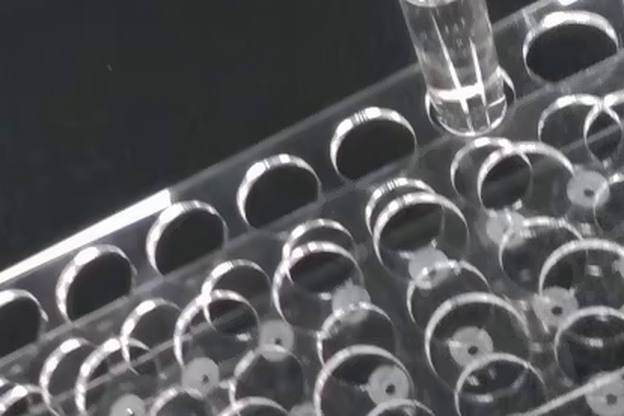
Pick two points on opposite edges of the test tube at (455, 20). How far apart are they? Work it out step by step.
Real size ≈ 1.6 cm
Opposite edges: (408, 31), (487, 14)
Apparent size = √((487 − 408)² + (31 − 14)²) = 81 px
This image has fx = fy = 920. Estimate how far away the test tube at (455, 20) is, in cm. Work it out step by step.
Depth = focal length × real size ÷ apparent size = 920 × 1.6 ÷ 81 = 18.2 cm
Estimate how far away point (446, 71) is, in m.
0.194
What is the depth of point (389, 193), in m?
0.217
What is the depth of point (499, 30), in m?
0.211
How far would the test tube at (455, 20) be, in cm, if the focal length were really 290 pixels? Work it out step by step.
Depth = focal length × real size ÷ apparent size = 290 × 1.6 ÷ 81 = 5.7 cm
